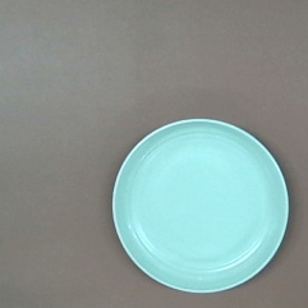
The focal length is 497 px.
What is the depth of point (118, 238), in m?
0.590
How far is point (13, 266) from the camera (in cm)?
60.2
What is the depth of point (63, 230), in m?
0.592
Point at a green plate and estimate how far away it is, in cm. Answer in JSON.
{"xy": [201, 207], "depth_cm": 57.4}
